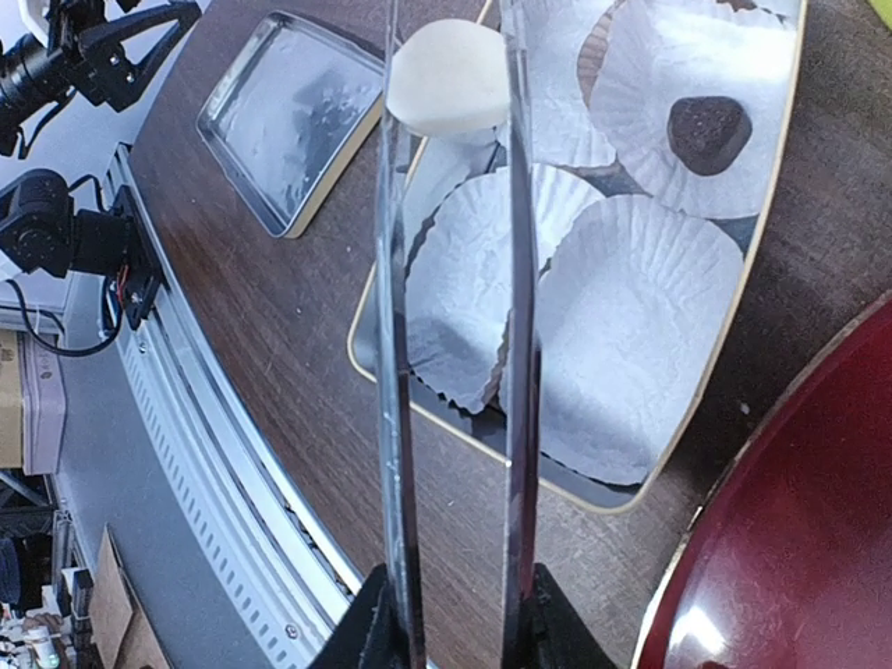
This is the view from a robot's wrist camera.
Which way the dark brown chocolate at (708, 130) moves to reach the white chocolate at (446, 75), left or right in the image: left.
Compared with the red plate at (823, 558), the white chocolate at (446, 75) sits to the left in the photo.
Pushing the white chocolate at (446, 75) to the dark brown chocolate at (708, 130) moves it, in depth from the camera, farther
The way the red plate at (823, 558) must go, vertically in the frame, to land at the white chocolate at (446, 75) is up.
